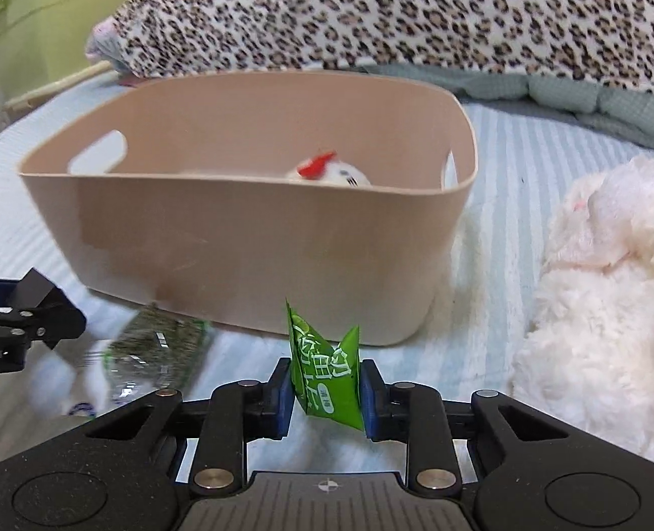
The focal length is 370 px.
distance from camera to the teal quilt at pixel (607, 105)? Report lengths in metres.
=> 0.50 m
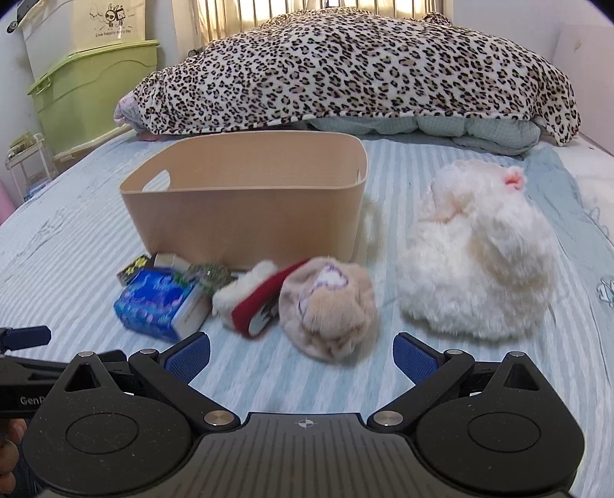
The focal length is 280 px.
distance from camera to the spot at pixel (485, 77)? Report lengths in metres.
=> 0.49 m
